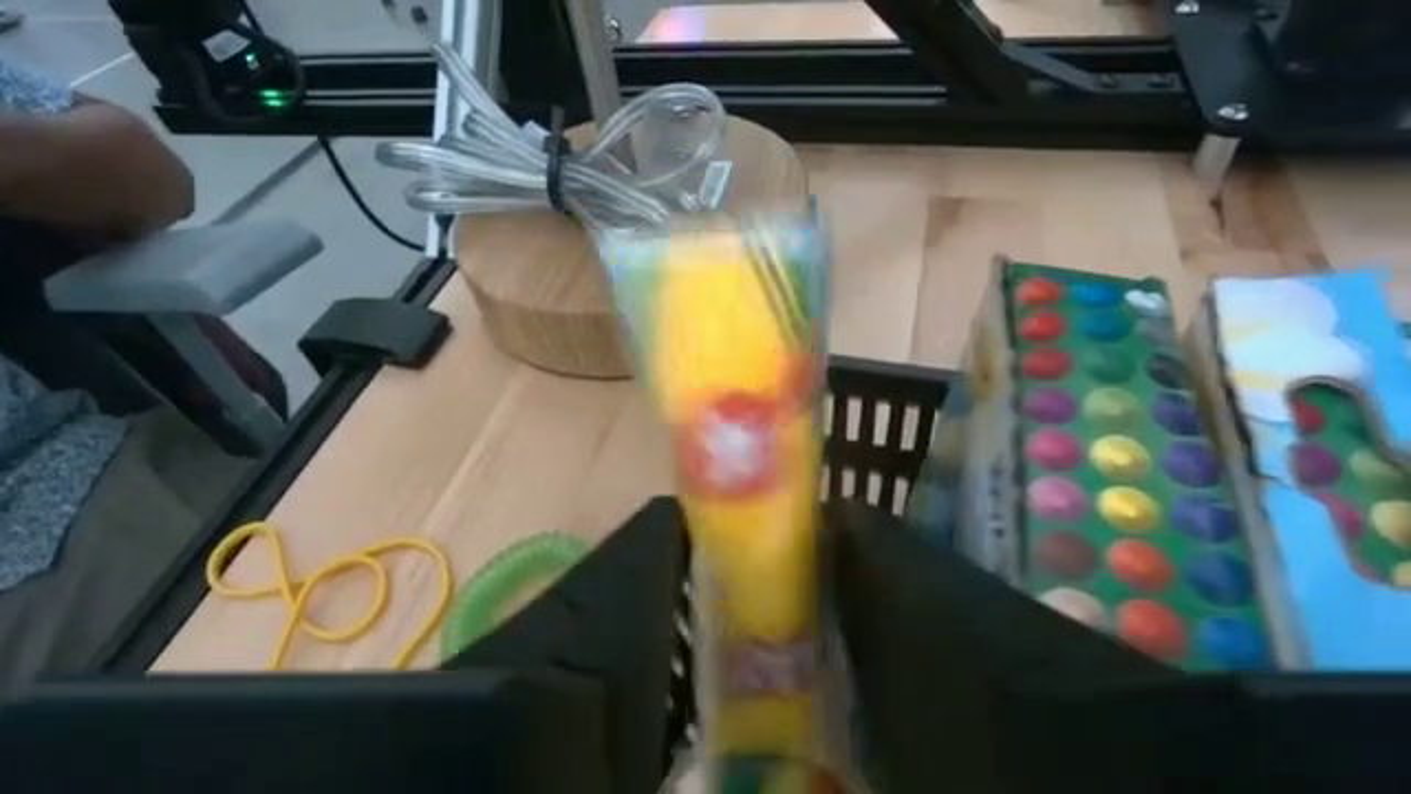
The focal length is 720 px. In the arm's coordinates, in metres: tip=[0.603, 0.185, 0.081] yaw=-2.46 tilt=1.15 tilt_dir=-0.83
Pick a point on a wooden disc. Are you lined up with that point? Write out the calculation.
Wooden disc: pixel (525, 254)
Going straight down, the gripper lands at: (768, 522)
Error right in the image ≈ -0.080 m
Error up in the image ≈ 0.154 m
Image right, in the arm's axes = (cos(yaw), sin(yaw)) = (cos(-2.46), sin(-2.46)) = (-0.777, -0.630)
Image up, in the arm's axes = (-sin(yaw), cos(yaw)) = (0.630, -0.777)
Move = error right × image right + error up × image up = -0.080 × (-0.777, -0.630) + 0.154 × (0.630, -0.777) = (0.159, -0.069) m
Goal = tip + move = (0.603, 0.185) + (0.159, -0.069) = (0.762, 0.116) m
Length of the move = √(0.159² + (-0.069)²) = 0.173 m
Lined up (within 0.02 m)? 0.173 ≥ 0.02, so no
